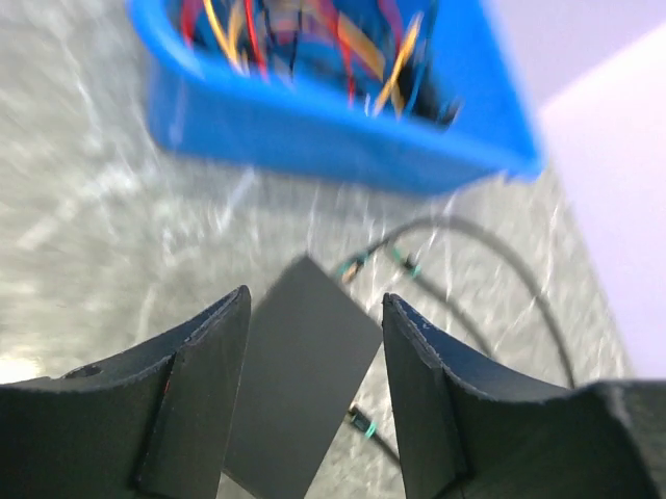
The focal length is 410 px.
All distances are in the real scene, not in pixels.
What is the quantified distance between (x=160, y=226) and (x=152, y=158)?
2.24 inches

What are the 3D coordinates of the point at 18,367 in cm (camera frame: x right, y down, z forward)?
(-17.5, 6.5, 22.5)

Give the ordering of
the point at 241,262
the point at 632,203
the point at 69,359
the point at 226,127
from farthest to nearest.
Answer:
1. the point at 632,203
2. the point at 241,262
3. the point at 226,127
4. the point at 69,359

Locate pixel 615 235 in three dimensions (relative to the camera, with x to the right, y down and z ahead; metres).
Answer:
(0.490, -0.029, 0.695)

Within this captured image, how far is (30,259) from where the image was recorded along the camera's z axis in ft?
0.81

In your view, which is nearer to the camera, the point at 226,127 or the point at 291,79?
the point at 226,127

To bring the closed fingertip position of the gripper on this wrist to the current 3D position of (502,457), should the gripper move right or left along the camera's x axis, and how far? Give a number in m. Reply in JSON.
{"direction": "right", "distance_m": 0.029}

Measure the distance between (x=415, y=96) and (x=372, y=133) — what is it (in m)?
0.20

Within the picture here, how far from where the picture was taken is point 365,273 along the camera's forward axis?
0.40 metres

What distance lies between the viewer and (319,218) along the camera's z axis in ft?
1.28

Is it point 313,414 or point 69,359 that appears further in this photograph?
point 313,414

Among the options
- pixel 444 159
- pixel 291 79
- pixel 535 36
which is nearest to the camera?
pixel 444 159

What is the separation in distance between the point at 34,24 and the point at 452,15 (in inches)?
17.42

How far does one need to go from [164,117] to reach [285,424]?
0.748 ft

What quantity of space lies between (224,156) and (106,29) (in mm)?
142

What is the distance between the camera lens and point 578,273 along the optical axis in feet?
2.17

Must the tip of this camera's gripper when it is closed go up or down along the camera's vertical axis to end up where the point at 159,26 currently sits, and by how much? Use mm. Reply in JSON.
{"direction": "up", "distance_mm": 134}

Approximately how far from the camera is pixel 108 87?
0.31 m

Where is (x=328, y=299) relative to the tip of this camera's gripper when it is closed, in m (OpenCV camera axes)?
(0.003, 0.021, 0.181)

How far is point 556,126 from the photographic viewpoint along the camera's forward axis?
790 millimetres

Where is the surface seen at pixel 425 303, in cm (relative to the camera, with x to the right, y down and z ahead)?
(9.9, 5.4, 43.0)

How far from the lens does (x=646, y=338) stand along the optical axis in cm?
65.2

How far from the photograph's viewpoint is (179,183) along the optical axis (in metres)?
0.32

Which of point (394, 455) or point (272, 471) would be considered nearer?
point (272, 471)

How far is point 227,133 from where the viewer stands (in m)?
0.29

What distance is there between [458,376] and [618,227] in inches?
30.63

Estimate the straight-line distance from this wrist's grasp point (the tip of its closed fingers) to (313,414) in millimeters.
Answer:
170
